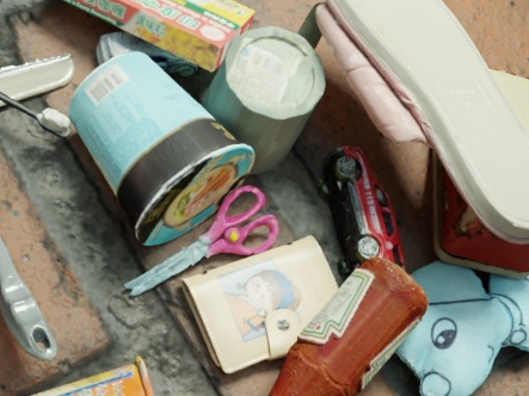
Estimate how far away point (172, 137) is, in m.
0.783
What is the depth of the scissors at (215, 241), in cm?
85.0
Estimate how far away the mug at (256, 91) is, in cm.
87.0
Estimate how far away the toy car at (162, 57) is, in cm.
89.9
